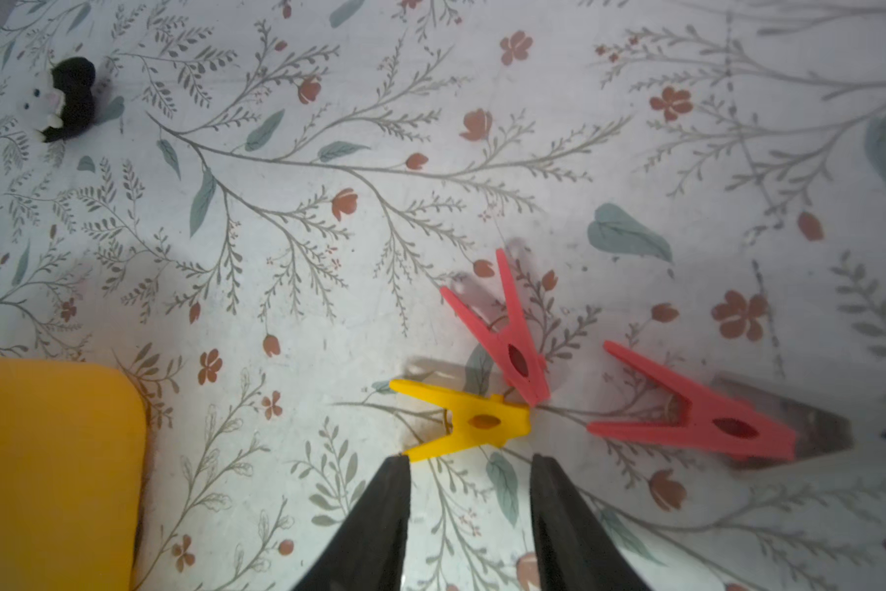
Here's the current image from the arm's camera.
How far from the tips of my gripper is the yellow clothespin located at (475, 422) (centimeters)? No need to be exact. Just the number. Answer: 3
